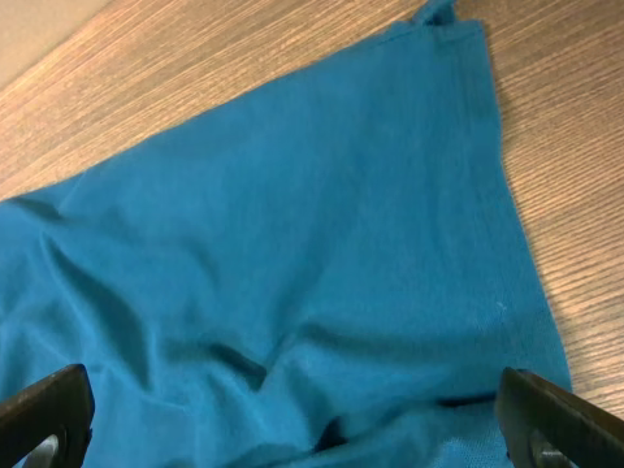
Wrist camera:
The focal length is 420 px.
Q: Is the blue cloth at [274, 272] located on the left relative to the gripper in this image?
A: Yes.
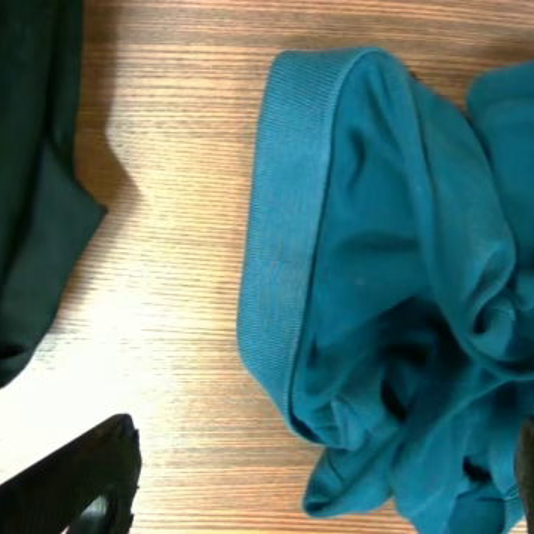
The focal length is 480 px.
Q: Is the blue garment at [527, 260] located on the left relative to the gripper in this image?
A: No.
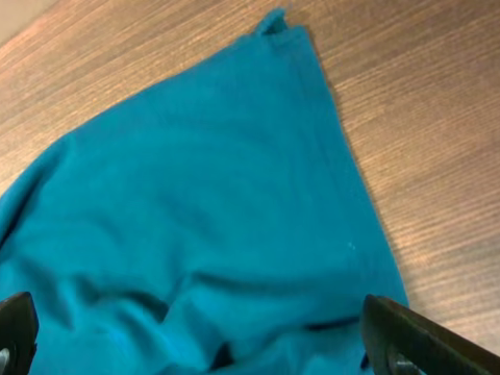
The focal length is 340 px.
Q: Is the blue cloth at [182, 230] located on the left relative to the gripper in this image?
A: Yes.
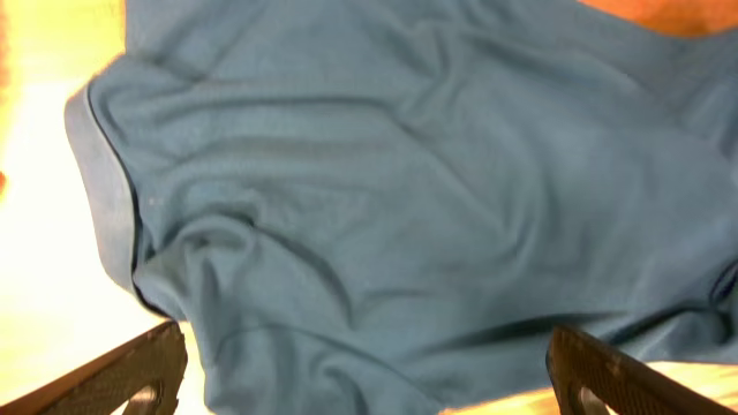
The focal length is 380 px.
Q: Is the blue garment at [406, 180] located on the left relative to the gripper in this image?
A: No.
